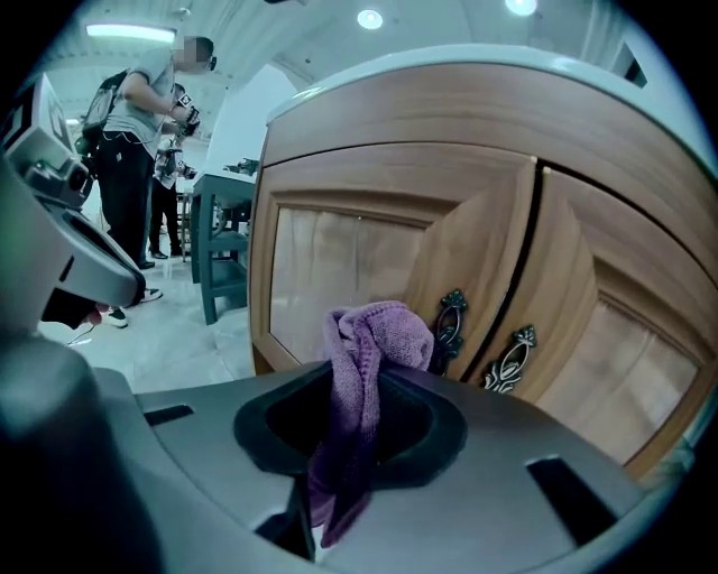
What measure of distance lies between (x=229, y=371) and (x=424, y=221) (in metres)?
0.813

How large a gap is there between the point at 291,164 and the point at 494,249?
0.638 ft

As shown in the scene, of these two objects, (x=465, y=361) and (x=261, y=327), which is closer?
(x=465, y=361)

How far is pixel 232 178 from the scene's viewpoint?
608 mm

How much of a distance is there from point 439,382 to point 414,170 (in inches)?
4.53

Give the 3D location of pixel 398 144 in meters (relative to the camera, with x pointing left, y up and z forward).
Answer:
(-0.027, 0.088, 0.089)

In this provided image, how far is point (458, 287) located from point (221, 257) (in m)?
1.643

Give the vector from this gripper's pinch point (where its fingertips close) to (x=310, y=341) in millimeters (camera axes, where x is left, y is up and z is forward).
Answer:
(45, -12, 71)

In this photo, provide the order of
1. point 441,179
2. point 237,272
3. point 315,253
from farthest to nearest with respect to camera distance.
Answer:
1. point 237,272
2. point 315,253
3. point 441,179

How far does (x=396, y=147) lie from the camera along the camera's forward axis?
3.54 inches

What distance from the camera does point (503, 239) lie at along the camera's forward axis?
0.067 m

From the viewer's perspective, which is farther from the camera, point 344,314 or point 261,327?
point 261,327

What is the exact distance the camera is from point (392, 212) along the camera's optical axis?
0.103 m

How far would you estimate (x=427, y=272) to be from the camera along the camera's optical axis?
0.311ft

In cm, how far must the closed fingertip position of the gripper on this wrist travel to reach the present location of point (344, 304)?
4.9

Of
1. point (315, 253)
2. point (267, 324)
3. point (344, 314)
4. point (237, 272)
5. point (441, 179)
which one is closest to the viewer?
point (441, 179)

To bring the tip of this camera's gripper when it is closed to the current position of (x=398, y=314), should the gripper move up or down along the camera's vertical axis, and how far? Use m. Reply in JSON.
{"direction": "up", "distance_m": 0.033}

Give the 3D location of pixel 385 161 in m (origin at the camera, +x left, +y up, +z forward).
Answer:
(-0.018, 0.078, 0.096)

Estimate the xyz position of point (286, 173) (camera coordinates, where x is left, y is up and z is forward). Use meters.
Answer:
(0.077, 0.119, 0.158)

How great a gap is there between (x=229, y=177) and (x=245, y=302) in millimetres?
758

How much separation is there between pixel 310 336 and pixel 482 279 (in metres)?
0.166

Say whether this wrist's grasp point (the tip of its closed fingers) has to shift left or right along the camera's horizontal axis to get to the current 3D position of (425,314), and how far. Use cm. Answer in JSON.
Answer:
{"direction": "right", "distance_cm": 4.8}

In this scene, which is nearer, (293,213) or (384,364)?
(384,364)

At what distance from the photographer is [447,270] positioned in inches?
3.39

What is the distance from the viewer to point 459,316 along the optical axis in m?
0.082

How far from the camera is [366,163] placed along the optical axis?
104mm

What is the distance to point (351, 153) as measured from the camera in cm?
10.9
